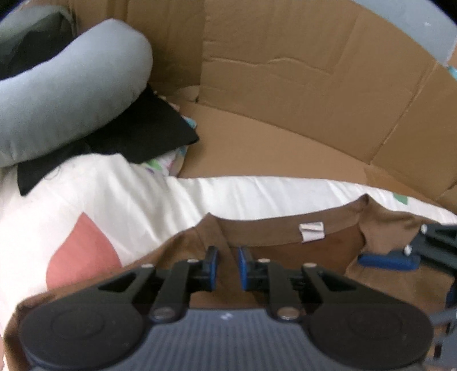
Prompt: How wide should I open the fingers to get around the small white tag? Answer in cm. Roughly is fine. Return JSON.
Response: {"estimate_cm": 2}

